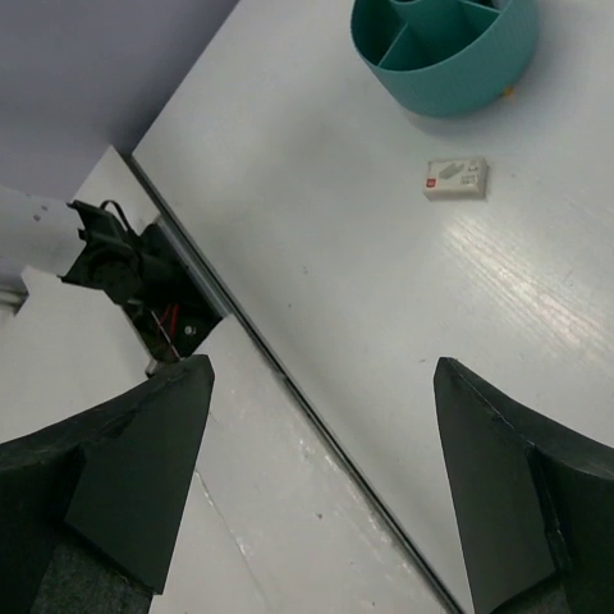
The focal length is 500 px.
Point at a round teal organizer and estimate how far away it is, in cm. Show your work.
Location: (415, 47)
Endpoints: (363, 58), (530, 58)
Apparent size = 530 - 363 = 167 px
True size ≈ 14.4 cm
Distance = focal length × true size / apparent size = 500 × 14.4 / 167 = 43.1 cm
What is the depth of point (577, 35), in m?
0.43
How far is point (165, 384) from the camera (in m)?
0.12
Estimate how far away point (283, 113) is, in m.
0.60
